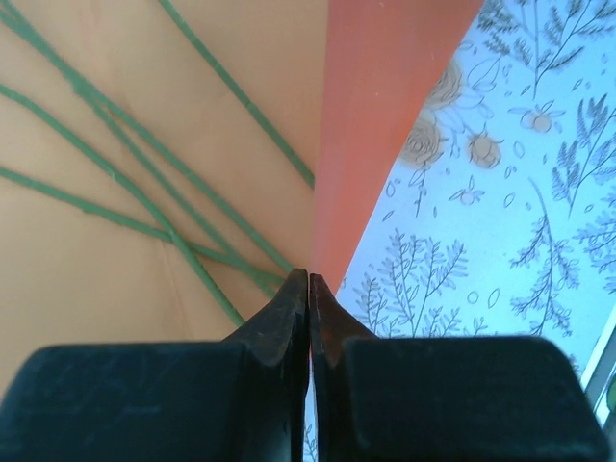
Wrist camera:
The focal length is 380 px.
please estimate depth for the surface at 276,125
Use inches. 8.8 in
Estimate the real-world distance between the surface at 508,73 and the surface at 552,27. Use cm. 4.1 cm
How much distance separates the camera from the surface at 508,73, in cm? 22.4 cm
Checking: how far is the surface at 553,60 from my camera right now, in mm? 224 mm
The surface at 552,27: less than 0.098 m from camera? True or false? false
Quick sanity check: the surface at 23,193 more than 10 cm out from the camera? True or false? true
